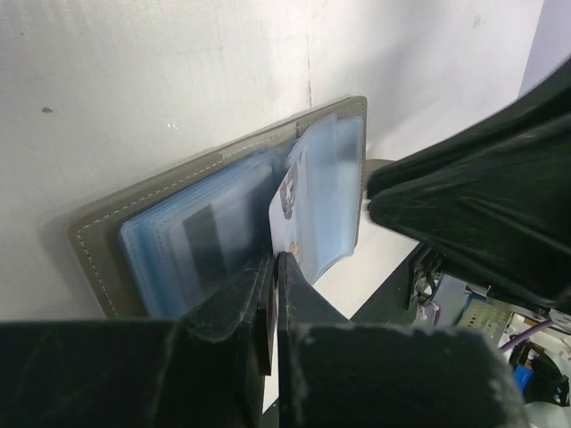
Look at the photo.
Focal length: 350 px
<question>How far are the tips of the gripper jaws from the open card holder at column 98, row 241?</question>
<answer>7.0 cm</answer>
